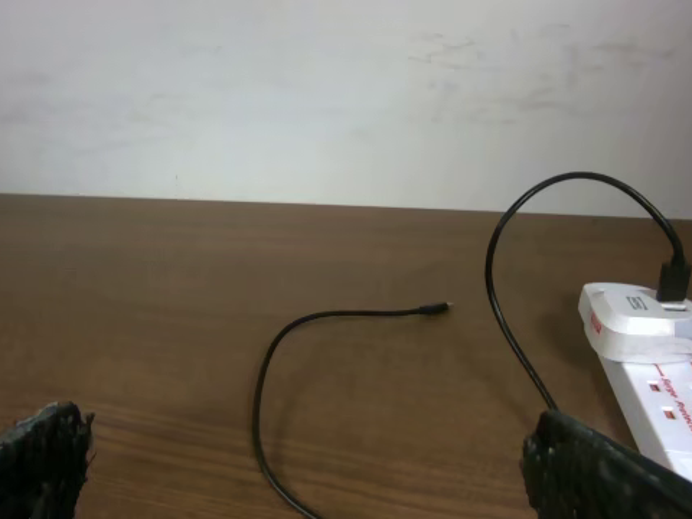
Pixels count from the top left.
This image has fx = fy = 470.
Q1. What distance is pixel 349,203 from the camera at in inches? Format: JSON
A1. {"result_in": 24.7}

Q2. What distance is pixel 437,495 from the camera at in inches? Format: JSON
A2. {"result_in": 10.6}

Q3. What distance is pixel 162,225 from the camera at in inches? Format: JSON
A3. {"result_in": 23.2}

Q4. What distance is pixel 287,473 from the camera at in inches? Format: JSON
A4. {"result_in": 11.0}

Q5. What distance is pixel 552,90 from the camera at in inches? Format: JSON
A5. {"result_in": 20.8}

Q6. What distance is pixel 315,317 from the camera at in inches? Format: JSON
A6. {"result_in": 16.3}

